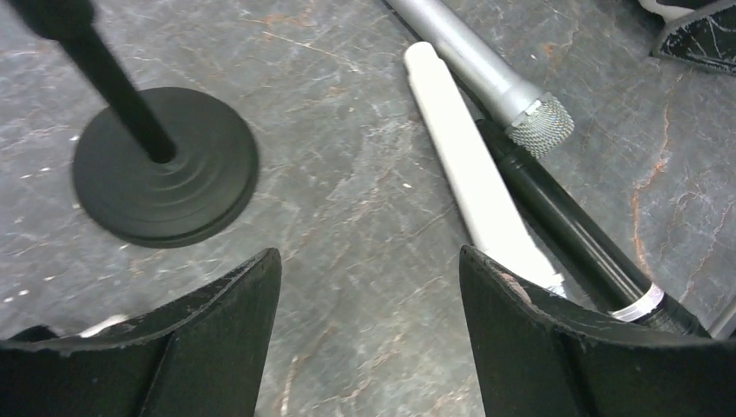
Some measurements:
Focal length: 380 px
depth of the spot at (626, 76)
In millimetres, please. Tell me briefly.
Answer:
The spot at (626, 76) sits about 366 mm away.
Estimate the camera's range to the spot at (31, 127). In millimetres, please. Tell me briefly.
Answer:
Maybe 243 mm.
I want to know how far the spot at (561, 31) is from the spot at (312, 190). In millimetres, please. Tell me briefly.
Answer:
Estimated: 300 mm.
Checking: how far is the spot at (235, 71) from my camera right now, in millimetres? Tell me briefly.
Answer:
The spot at (235, 71) sits about 285 mm away.
